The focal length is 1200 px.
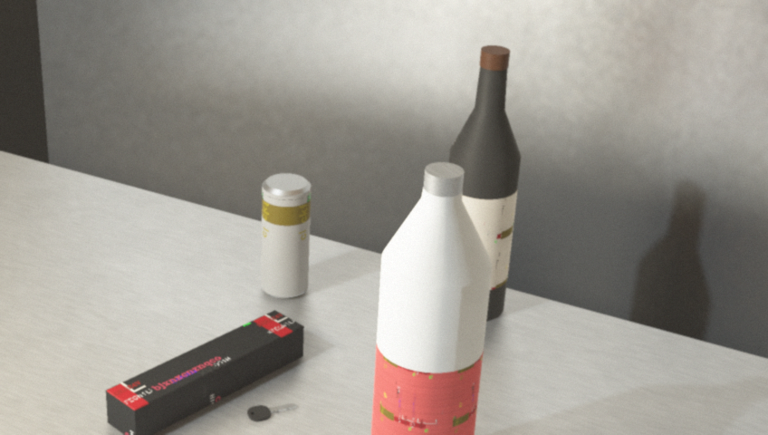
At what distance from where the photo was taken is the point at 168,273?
1.38 m

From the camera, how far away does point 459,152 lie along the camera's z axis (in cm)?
125.2

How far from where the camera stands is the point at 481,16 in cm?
155.7

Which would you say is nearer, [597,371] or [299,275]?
[597,371]

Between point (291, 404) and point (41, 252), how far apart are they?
42.5 cm

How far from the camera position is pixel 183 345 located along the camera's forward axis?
124.8 centimetres

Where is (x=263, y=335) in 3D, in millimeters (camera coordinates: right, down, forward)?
(-121, 119, 1203)

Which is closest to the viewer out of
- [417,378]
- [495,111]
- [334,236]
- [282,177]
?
[417,378]

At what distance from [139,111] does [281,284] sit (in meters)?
0.64

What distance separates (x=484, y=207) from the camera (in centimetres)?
125.9

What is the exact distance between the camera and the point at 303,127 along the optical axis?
68.62 inches

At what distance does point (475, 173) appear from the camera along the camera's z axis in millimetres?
1244

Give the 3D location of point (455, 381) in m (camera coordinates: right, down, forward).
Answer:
(0.057, 0.131, 0.958)

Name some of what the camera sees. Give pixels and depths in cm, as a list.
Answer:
- bottle [432, 315]: 92.6 cm
- can [285, 235]: 130.5 cm

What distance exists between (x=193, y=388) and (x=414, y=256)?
1.047ft

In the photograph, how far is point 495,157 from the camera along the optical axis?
48.78 inches

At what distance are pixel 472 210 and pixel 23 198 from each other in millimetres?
619

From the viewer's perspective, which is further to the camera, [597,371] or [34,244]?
[34,244]
